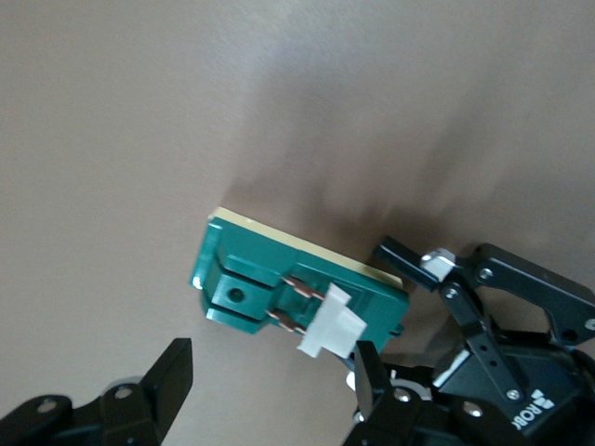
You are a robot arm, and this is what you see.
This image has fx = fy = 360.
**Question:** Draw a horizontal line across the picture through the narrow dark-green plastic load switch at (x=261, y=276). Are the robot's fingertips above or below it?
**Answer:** Below.

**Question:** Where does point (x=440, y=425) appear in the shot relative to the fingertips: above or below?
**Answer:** Below.

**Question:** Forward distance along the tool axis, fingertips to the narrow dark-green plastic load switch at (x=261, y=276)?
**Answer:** About 0.8 inches.

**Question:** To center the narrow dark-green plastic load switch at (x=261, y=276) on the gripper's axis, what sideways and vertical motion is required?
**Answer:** Left by 0.3 inches, up by 1.2 inches.

